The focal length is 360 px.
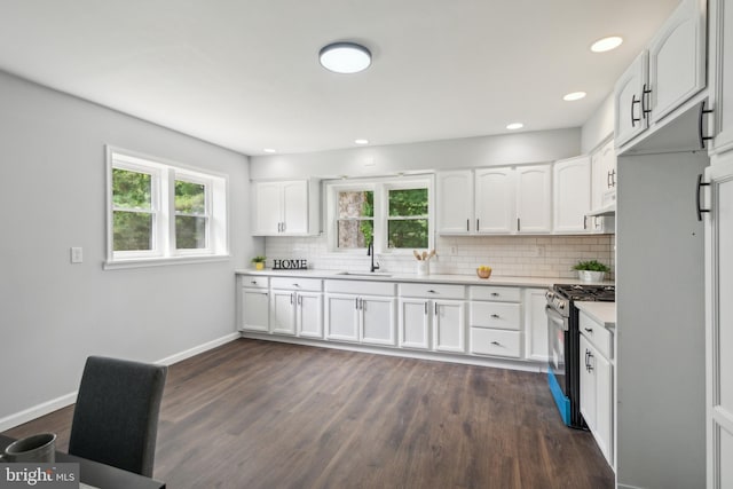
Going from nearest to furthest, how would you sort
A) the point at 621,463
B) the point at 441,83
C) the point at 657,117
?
the point at 657,117 < the point at 621,463 < the point at 441,83

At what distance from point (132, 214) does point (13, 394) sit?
173 centimetres

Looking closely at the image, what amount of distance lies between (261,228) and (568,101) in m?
3.94

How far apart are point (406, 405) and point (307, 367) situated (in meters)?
1.30

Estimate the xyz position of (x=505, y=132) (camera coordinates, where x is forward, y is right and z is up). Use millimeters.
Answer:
(3943, 1525, 1230)

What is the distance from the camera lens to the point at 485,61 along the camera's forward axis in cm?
239

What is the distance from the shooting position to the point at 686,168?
5.65 ft

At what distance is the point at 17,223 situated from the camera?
2594 mm

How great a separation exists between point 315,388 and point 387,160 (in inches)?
109

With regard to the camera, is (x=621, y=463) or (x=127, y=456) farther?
(x=621, y=463)

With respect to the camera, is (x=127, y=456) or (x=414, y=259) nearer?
(x=127, y=456)

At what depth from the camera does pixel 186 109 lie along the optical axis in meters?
3.23

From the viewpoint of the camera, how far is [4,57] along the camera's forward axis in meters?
2.31

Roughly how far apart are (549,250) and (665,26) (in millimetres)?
2979

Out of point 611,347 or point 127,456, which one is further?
point 611,347

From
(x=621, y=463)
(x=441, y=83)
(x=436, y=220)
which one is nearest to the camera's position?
(x=621, y=463)

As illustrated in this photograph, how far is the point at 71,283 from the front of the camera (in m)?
2.93

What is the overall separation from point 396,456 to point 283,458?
2.27 ft

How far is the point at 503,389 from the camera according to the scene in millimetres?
3234

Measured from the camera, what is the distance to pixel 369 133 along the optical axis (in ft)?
13.2

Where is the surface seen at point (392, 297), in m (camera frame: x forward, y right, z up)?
(4.11, 0.29, -0.60)

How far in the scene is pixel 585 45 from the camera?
2203mm

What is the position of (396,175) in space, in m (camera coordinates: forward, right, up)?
(4.71, 0.40, 0.90)
